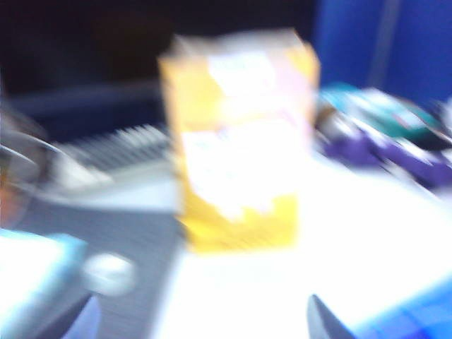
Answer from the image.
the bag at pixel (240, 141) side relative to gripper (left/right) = right
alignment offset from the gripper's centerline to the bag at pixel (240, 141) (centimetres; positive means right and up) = 1.6, -6.1
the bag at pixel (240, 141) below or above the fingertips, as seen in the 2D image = above
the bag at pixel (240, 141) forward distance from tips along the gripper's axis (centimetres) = 25.3
